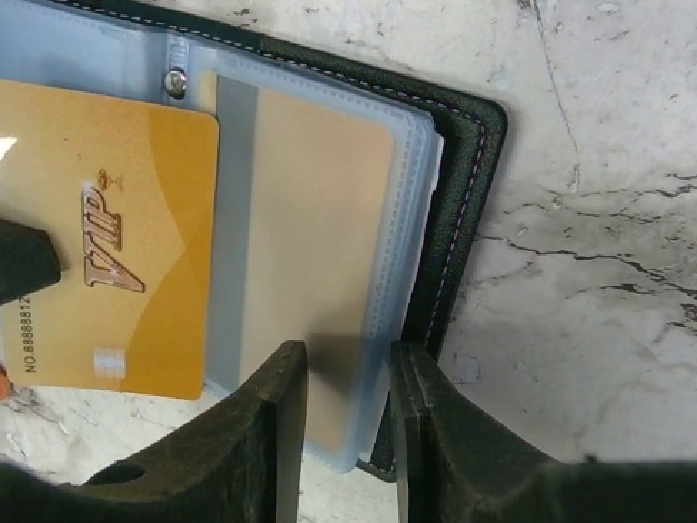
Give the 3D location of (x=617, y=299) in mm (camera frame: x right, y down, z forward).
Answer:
(57, 8, 127)

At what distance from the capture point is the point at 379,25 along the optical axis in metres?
0.130

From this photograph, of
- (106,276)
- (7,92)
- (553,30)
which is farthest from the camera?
(106,276)

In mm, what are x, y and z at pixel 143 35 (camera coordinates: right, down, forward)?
(-46, -51, 143)

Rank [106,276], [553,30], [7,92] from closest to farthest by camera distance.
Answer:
[553,30] → [7,92] → [106,276]

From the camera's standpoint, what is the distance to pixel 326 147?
0.438ft

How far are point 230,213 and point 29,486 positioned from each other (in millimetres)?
120

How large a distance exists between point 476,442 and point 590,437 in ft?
0.231

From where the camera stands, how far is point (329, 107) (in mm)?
131

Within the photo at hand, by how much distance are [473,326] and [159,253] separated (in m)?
0.081

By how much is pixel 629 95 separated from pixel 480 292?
5.1 centimetres

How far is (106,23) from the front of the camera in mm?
145

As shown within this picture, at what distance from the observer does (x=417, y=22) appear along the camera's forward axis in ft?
0.414

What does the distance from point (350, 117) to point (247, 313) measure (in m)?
0.059

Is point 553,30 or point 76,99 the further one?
point 76,99

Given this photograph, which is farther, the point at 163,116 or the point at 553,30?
the point at 163,116

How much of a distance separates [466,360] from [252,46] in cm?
8.8

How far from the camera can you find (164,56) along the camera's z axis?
14.6 centimetres

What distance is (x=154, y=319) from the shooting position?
16.9 cm

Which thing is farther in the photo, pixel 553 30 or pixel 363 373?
pixel 363 373

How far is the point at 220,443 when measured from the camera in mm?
85

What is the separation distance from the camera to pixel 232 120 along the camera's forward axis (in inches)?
5.64

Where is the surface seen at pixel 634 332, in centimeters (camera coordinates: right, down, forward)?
(6.1, 1.5, 12.8)
